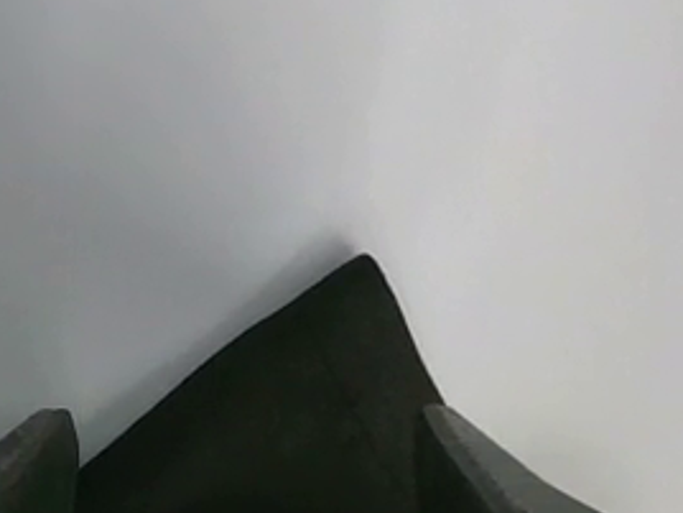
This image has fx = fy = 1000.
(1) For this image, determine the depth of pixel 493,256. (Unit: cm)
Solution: Close to 19.0 centimeters.
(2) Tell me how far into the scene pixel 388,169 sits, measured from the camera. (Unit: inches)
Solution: Around 7.0 inches.
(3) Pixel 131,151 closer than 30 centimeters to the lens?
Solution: Yes
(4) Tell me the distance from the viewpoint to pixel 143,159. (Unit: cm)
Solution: Maybe 15.6 centimeters.
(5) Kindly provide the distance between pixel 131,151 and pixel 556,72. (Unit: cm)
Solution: roughly 8.7 centimeters
